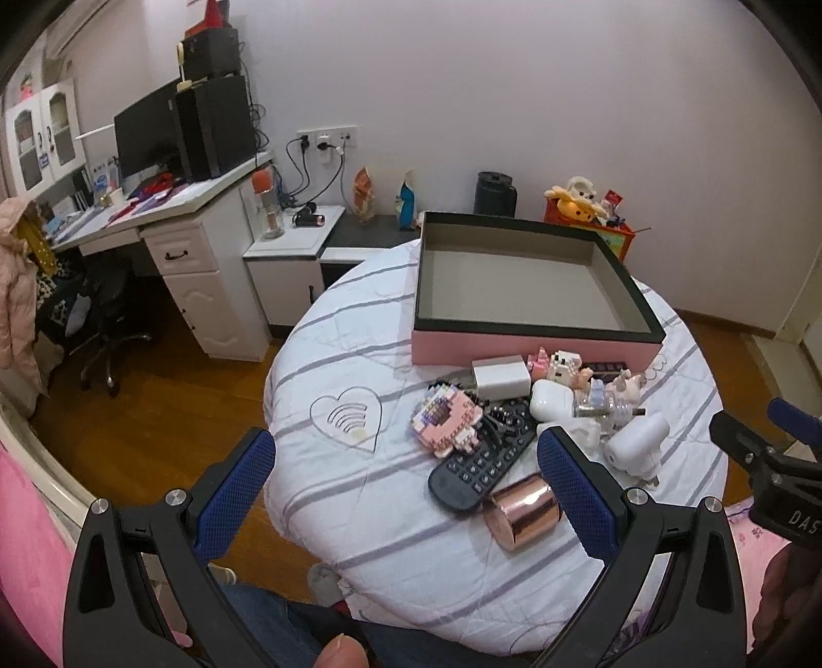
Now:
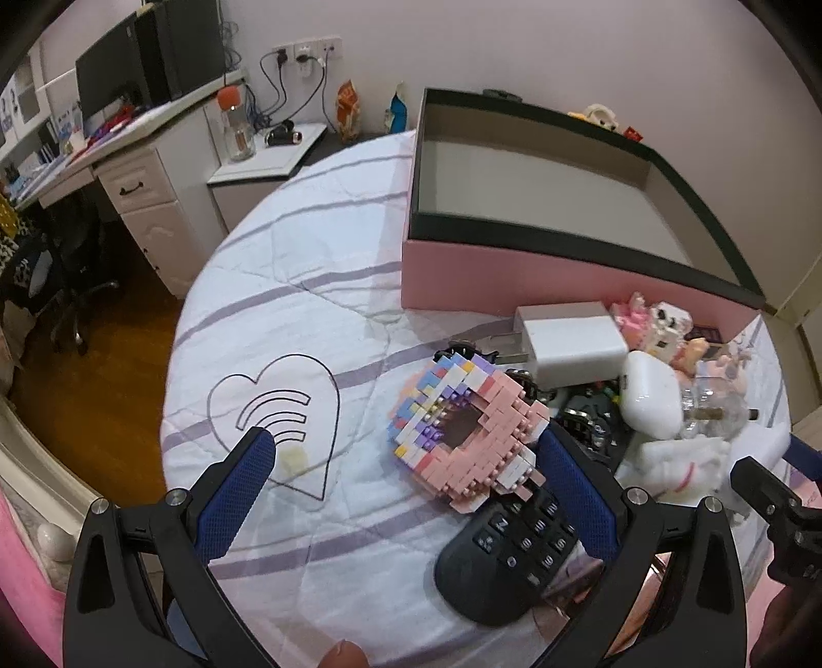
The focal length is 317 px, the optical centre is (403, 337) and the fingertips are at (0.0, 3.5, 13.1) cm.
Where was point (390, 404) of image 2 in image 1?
[406, 409]
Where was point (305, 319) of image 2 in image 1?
[361, 370]
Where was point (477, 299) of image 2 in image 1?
[451, 358]
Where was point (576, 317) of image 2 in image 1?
[504, 363]
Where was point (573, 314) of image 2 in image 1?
[502, 362]
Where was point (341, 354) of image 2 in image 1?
[382, 387]
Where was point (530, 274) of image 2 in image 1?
[481, 344]
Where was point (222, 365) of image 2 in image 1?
[316, 391]
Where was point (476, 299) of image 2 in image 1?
[451, 358]
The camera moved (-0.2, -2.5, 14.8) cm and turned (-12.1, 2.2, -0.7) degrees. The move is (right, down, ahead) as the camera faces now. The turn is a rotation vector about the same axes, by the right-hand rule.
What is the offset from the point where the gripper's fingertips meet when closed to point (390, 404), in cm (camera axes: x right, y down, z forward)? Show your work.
In image 1: (406, 409)
Lens distortion: small
With the camera's turn undone = (406, 409) rotated by (12.1, -2.2, 0.7) degrees = (393, 341)
Disparity in y = 341 − 404 = -63 px
Pixels from centre = 341 − 337 = 4 px
Depth = (focal length × move down − pixels from centre × move ahead) ÷ disparity = (317 × (-2.5) − 4 × 14.8) ÷ (-63) = (-792.5 − 59.2) ÷ (-63) = -851.7 ÷ (-63) = 13.5 cm
Right of the camera = (x − centre x) × depth ÷ focal length = (390 − 403) × 13.5 ÷ 317 = -0.6 cm
Down from the camera = (y − centre y) × depth ÷ focal length = (404 − 337) × 13.5 ÷ 317 = 2.9 cm
Offset = (right, down, depth) − fingertips = (-0.6, 2.9, 13.5) − (0.0, 3.5, 13.1) = (-0.6, -0.6, 0.4) cm
Between the fingers? maybe
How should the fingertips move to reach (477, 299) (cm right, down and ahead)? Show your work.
In image 1: (451, 358)
Lens distortion: small
With the camera's turn undone = (451, 358) rotated by (12.1, -2.2, 0.7) degrees = (439, 291)
Disparity in x = 439 − 477 = -38 px
Pixels from centre = 439 − 403 = 36 px
Depth = (focal length × move right − pixels from centre × move ahead) ÷ disparity = (317 × (-0.2) − 36 × 14.8) ÷ (-38) = (-63.4 − 532.8) ÷ (-38) = -596.2 ÷ (-38) = 15.7 cm
Right of the camera = (x − centre x) × depth ÷ focal length = (477 − 403) × 15.7 ÷ 317 = 3.7 cm
Down from the camera = (y − centre y) × depth ÷ focal length = (299 − 337) × 15.7 ÷ 317 = -1.9 cm
Offset = (right, down, depth) − fingertips = (3.7, -1.9, 15.7) − (0.0, 3.5, 13.1) = (3.7, -5.4, 2.6) cm
Between the fingers? no
